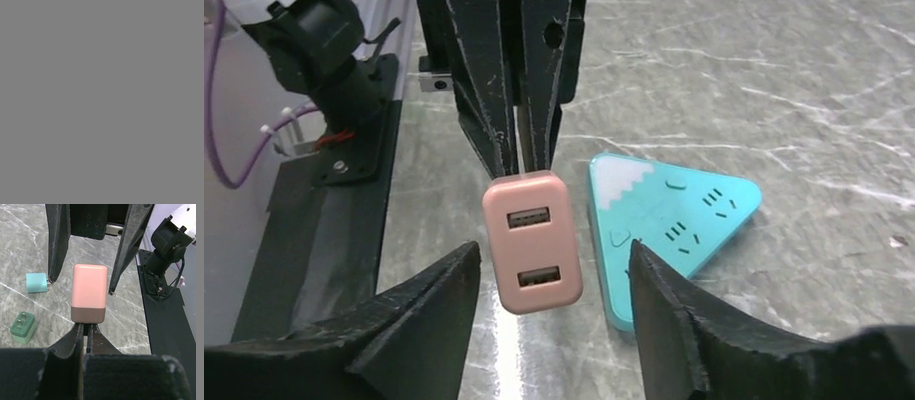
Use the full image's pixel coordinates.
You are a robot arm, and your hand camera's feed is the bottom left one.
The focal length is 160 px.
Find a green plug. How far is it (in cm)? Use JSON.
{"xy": [23, 326], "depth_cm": 25.9}
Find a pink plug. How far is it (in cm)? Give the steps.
Position in the image: (89, 293)
Opposite edges: (87, 323), (90, 264)
Span in the image = √((90 - 87)² + (323 - 264)²) = 59 px
True span ≈ 4.4 cm
Distance from the camera = focal length × true span / span in the image = 160 × 4.4 / 59 = 11.9 cm
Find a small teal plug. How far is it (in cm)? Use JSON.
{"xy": [36, 282], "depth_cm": 34.0}
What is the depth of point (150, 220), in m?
0.655
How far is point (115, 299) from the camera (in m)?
0.399
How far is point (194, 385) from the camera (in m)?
0.309
